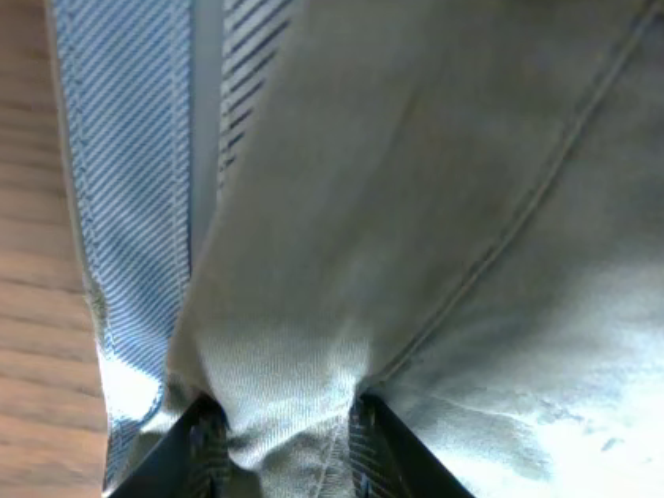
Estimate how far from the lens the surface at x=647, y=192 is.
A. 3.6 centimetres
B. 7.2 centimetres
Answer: B. 7.2 centimetres
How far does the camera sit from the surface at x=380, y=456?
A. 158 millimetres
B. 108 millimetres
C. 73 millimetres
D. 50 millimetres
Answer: C. 73 millimetres
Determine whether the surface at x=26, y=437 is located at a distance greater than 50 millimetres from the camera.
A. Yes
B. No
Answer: A. Yes
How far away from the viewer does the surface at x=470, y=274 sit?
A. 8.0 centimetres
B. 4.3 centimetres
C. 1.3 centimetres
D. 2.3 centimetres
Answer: A. 8.0 centimetres
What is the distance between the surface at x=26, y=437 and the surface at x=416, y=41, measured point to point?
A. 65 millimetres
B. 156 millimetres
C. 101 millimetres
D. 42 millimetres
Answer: C. 101 millimetres
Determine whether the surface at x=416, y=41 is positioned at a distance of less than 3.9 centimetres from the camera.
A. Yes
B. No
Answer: B. No
